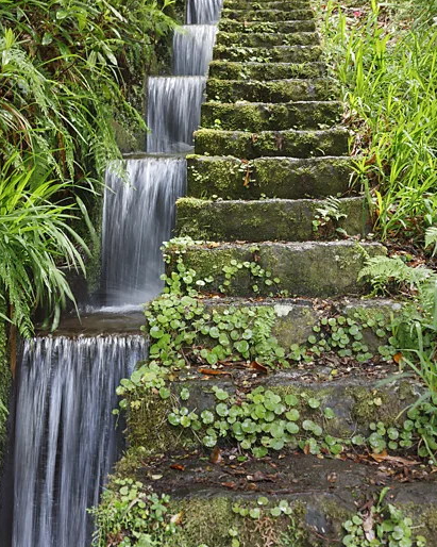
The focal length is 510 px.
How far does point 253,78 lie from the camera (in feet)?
15.3

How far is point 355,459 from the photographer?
86.5 inches

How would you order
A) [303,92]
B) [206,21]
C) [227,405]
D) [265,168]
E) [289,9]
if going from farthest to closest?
[206,21] → [289,9] → [303,92] → [265,168] → [227,405]

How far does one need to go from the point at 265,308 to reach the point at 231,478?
92 cm

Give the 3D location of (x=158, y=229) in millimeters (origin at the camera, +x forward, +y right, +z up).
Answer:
(4368, -515, 380)

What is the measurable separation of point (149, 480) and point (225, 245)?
1469 mm

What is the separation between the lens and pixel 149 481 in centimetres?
206

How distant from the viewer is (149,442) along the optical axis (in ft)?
7.43

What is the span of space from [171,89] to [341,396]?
463cm

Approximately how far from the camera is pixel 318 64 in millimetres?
4677

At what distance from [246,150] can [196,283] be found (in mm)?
1407

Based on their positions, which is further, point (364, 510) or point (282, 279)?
point (282, 279)

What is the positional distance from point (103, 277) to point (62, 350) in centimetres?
130

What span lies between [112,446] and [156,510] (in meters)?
1.21

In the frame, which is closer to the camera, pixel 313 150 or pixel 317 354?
pixel 317 354

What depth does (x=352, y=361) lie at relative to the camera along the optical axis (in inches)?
102

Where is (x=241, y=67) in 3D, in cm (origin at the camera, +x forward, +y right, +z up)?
(465, 21, 187)

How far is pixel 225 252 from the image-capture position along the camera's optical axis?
9.79ft

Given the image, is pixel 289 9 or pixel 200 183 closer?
pixel 200 183

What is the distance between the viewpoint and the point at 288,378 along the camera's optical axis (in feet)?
7.93

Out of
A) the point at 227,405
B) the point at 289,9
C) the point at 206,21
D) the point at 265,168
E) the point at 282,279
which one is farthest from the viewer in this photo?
the point at 206,21

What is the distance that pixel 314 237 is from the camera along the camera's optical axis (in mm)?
3293

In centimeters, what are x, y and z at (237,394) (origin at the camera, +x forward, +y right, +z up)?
(233, 9, -56)
